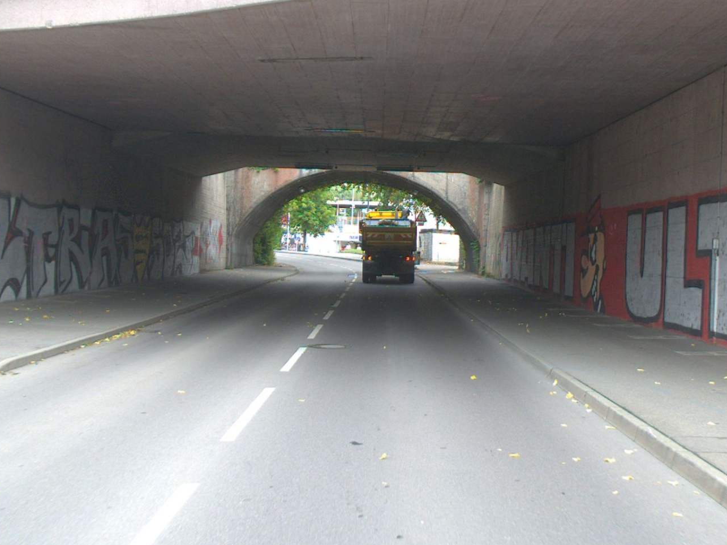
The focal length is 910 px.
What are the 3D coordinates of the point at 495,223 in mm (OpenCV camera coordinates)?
(6972, -2466, 47997)

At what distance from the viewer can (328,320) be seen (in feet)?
68.6

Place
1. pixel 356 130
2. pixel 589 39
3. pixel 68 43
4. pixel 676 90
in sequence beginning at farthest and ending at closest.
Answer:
pixel 356 130, pixel 676 90, pixel 68 43, pixel 589 39

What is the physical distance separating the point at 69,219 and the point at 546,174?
16232 mm

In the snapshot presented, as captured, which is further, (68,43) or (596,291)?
(596,291)

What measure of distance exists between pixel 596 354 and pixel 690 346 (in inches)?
106

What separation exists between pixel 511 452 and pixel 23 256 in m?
16.8

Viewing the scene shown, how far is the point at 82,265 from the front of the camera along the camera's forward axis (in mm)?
25677

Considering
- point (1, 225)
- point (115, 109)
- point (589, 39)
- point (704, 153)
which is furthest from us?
point (115, 109)

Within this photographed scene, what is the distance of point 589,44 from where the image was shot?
13809 millimetres

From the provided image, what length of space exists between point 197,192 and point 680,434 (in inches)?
1385

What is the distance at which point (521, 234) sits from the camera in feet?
122

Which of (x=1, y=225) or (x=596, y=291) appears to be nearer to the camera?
(x=1, y=225)

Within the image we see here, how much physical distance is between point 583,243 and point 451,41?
13.1m

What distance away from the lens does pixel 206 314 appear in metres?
22.5

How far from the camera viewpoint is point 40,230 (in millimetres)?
22369

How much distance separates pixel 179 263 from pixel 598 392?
97.9 feet

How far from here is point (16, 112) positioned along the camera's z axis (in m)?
20.7

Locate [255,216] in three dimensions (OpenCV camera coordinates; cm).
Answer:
(-631, -312, 5366)

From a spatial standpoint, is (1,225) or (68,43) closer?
(68,43)

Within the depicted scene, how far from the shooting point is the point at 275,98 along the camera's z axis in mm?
20292

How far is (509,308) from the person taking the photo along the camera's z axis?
24.8m

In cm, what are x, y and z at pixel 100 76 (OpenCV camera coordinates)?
(-511, -363, 1792)
